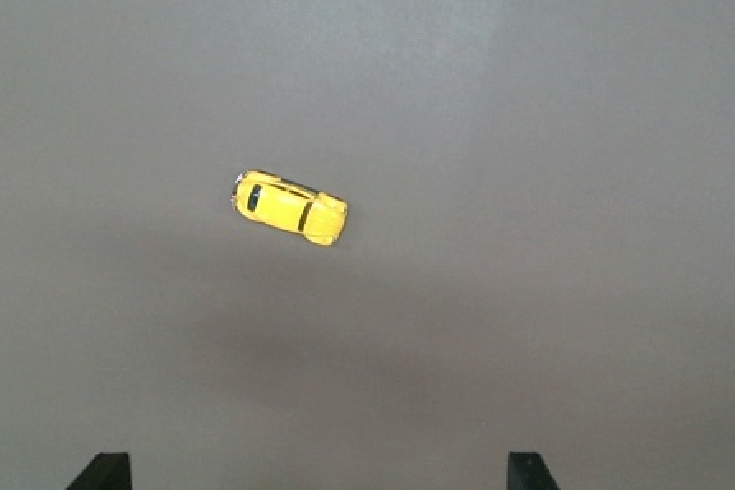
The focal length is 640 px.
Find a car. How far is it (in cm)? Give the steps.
Location: (267, 199)
Edges: (233, 186), (343, 226)
Span in the image = √((343 − 233)² + (226 − 186)²) = 117 px
True span ≈ 11.0 cm
Depth = focal length × true span / span in the image = 640 × 11.0 / 117 = 60.2 cm
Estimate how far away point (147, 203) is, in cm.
62.3
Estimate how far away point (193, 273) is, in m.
0.637
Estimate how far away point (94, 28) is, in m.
0.591
